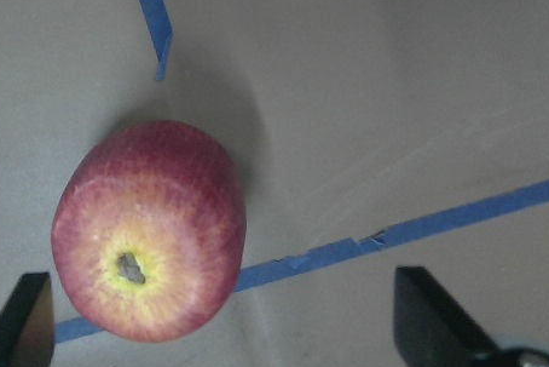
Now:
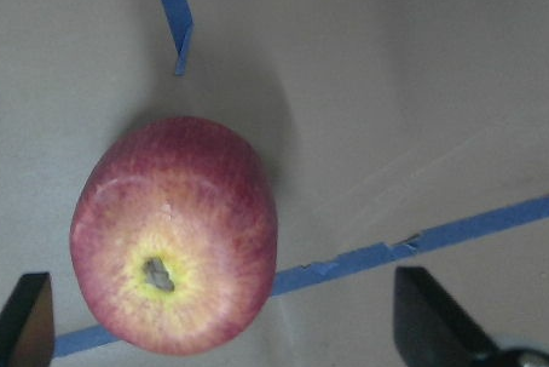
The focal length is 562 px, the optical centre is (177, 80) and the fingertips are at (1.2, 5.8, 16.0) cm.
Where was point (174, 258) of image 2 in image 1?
[145, 254]
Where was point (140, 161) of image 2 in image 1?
[115, 164]
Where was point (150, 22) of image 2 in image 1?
[132, 31]
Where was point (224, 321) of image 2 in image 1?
[189, 311]
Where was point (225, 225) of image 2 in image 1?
[190, 224]
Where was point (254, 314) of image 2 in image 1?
[219, 305]
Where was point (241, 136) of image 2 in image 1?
[214, 139]
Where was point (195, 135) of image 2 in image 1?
[168, 139]
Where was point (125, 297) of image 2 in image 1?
[100, 288]
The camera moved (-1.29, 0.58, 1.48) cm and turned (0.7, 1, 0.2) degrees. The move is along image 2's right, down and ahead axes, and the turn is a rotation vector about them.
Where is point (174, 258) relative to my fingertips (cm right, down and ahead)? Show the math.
Same point in image 1: (145, 254)
Lens distortion: small
With the camera's turn undone = (145, 254) rotated by (-0.7, -1, -0.2) degrees = (136, 262)
Disparity in x = 136 - 174 = -38 px
Pixels from centre = 136 - 177 = -41 px
Depth = (focal length * move right - pixels from centre * move ahead) / disparity = (562 * (-1.29) - (-41) * 1.48) / (-38) = (-724.98 - (-60.68)) / (-38) = -664.3 / (-38) = 17.5 cm
Right of the camera = (x - centre x) * depth / focal length = (174 - 177) * 17.5 / 562 = -0.1 cm
Down from the camera = (y - centre y) * depth / focal length = (258 - 80) * 17.5 / 562 = 5.5 cm
From the fingertips = (right, down, depth) - fingertips = (-0.1, 5.5, 17.5) - (1.2, 5.8, 16.0) = (-1.3, -0.3, 1.5) cm
Between the fingers? maybe
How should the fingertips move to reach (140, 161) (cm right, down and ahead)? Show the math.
Same point in image 1: (115, 164)
Lens distortion: small
With the camera's turn undone = (115, 164) rotated by (-0.7, -1, -0.2) degrees = (105, 171)
Disparity in x = 105 - 140 = -35 px
Pixels from centre = 105 - 177 = -72 px
Depth = (focal length * move right - pixels from centre * move ahead) / disparity = (562 * (-1.29) - (-72) * 1.48) / (-35) = (-724.98 - (-106.56)) / (-35) = -618.42 / (-35) = 17.7 cm
Right of the camera = (x - centre x) * depth / focal length = (140 - 177) * 17.7 / 562 = -1.2 cm
Down from the camera = (y - centre y) * depth / focal length = (161 - 80) * 17.7 / 562 = 2.6 cm
From the fingertips = (right, down, depth) - fingertips = (-1.2, 2.6, 17.7) - (1.2, 5.8, 16.0) = (-2.4, -3.2, 1.7) cm
Between the fingers? no
